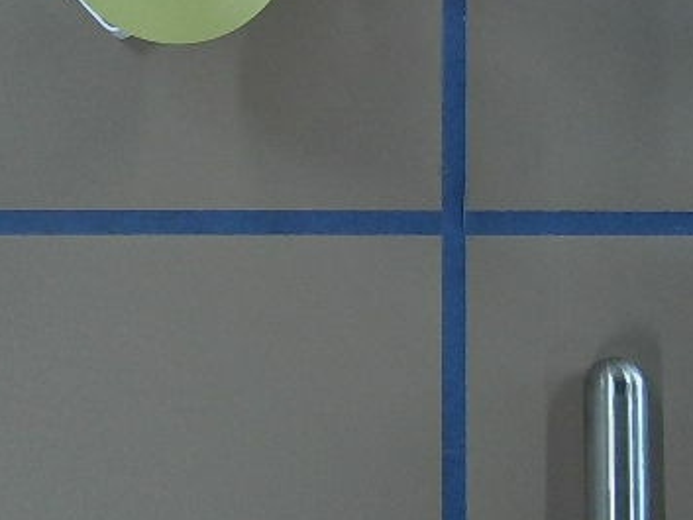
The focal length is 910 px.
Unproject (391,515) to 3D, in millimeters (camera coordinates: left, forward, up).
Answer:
(-18, 373, -103)

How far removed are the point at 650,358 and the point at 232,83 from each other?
0.20 meters

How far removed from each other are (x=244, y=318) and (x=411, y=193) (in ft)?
0.28

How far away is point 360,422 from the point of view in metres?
0.37

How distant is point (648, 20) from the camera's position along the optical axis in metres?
0.37

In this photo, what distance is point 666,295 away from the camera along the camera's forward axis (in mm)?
374

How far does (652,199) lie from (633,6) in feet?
0.26

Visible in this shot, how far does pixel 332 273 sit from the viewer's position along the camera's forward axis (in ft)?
1.22

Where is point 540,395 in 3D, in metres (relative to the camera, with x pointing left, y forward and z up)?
(-0.079, 0.374, -0.055)

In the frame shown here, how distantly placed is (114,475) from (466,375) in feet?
0.48

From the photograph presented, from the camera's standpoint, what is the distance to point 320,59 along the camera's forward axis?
370 millimetres

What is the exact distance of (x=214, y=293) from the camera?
37.0 centimetres

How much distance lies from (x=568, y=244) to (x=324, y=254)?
0.10 metres

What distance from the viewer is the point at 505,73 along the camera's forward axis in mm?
371

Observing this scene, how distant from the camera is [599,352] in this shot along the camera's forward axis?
0.37 metres

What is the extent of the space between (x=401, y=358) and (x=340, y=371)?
0.03m

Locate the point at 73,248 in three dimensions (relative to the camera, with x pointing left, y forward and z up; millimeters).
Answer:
(110, 369, 5)

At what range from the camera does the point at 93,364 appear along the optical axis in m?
0.37
